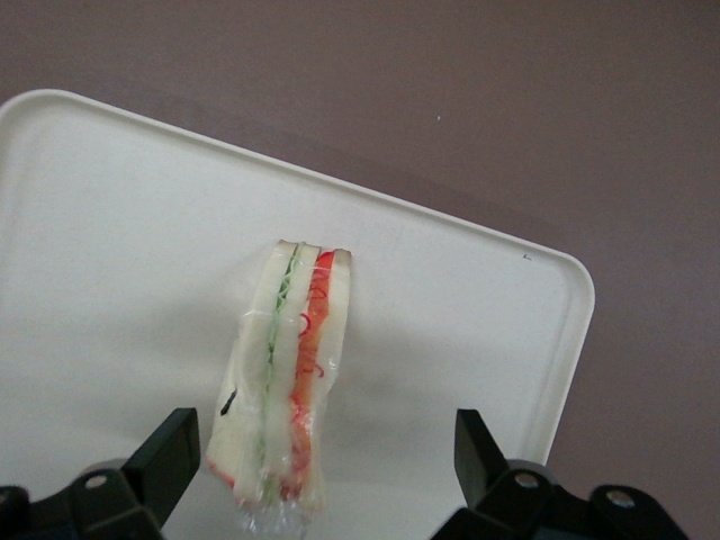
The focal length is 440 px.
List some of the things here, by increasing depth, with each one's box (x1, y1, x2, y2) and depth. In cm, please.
- wrapped sandwich: [207, 241, 351, 513]; 22.5 cm
- white tray: [0, 90, 594, 540]; 25.2 cm

